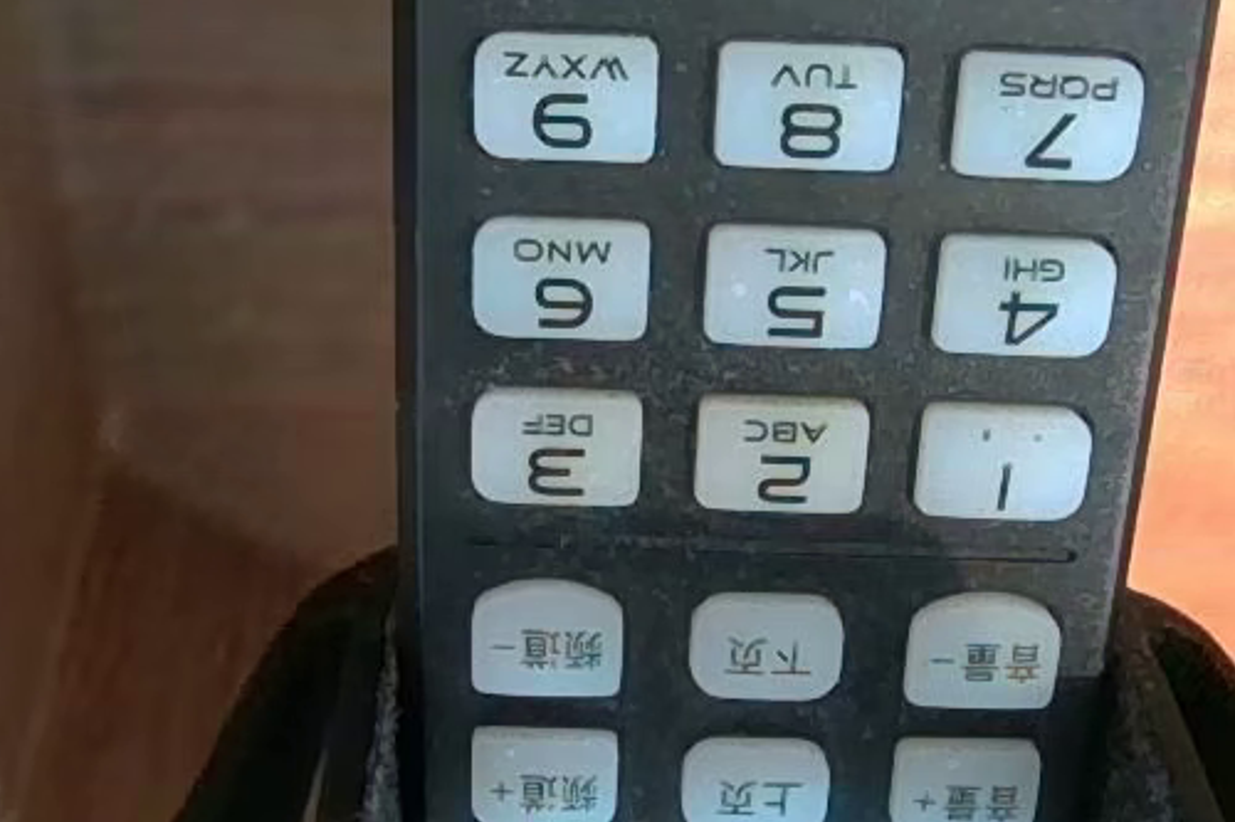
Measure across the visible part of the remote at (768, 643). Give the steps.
Physical size: about 5.1 cm
Opposite edges: (403, 643), (1105, 643)
Size in the image = 1105 - 403 = 702 px
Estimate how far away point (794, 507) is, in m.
0.113
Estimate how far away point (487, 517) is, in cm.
11.4
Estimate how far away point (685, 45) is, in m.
0.104
